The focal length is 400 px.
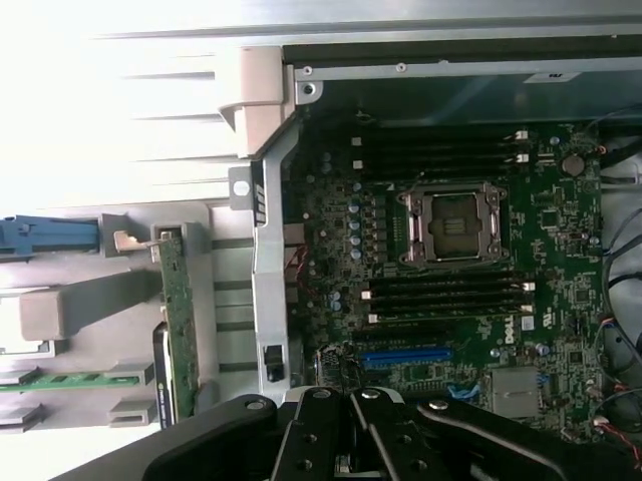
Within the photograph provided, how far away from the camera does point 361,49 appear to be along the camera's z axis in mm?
205

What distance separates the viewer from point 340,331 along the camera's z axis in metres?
0.363

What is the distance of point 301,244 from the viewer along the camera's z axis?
0.331m

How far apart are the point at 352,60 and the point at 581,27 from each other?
31.4 centimetres

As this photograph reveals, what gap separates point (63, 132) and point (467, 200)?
15.06 inches

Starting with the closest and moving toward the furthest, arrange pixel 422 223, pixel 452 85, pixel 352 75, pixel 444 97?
pixel 352 75, pixel 452 85, pixel 444 97, pixel 422 223

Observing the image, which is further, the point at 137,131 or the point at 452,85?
the point at 137,131

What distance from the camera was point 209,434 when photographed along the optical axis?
87 millimetres

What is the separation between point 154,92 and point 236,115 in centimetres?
20.3

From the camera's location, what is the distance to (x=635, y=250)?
15.03 inches

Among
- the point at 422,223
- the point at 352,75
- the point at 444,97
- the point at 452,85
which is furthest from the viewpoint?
the point at 422,223

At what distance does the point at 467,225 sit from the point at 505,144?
0.264ft

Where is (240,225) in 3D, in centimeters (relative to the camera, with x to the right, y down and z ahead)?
(-7.6, -1.8, 37.6)

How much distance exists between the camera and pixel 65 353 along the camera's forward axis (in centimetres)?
36.8

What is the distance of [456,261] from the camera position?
36.0cm

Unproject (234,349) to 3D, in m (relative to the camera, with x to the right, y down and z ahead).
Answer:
(-0.083, 0.100, 0.379)

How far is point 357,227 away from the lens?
353 mm

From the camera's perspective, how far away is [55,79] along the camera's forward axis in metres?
0.367

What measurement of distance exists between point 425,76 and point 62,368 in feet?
1.302

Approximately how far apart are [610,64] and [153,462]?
27.5 centimetres

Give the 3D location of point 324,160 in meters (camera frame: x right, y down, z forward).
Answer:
(0.004, -0.075, 0.353)

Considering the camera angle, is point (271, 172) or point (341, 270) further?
point (341, 270)

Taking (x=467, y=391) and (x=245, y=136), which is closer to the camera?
(x=245, y=136)
